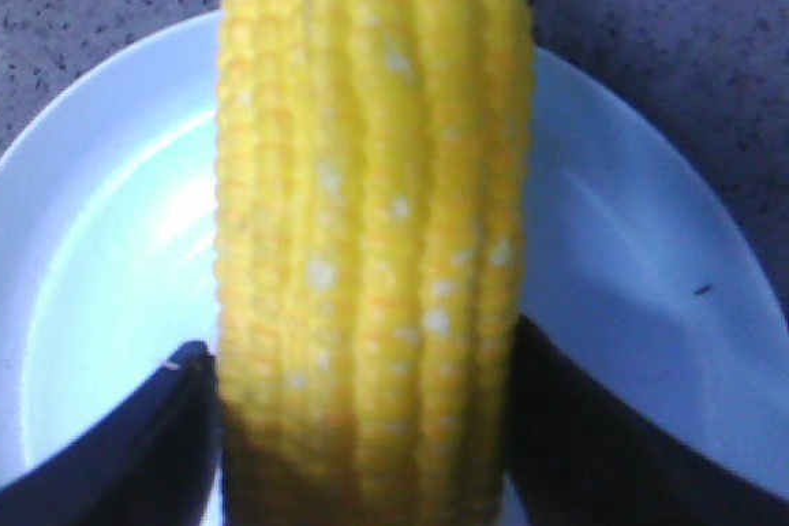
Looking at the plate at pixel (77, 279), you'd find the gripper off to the right in this shot.
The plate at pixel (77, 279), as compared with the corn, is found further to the left in the image.
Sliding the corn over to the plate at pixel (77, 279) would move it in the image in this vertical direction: down.
